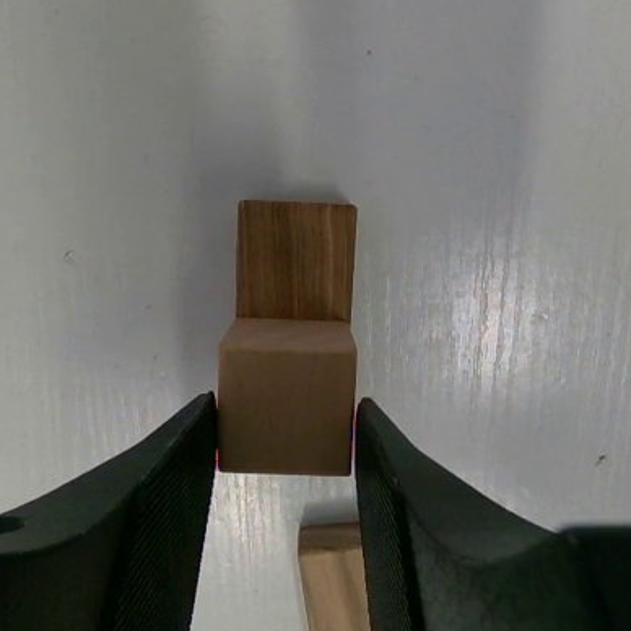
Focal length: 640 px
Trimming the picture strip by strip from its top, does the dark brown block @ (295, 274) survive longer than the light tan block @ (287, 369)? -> No.
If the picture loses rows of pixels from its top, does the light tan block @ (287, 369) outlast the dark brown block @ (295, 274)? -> Yes.
